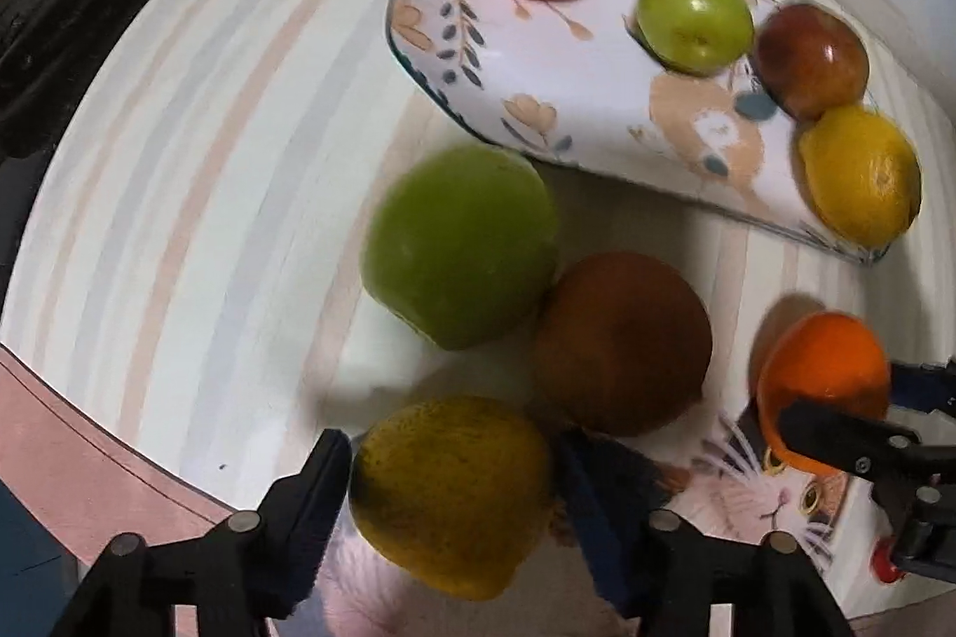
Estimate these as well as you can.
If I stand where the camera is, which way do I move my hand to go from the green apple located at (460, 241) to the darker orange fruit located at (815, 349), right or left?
right
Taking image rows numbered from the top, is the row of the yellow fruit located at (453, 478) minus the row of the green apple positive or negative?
positive
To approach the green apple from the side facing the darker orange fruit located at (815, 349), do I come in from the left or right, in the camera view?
right
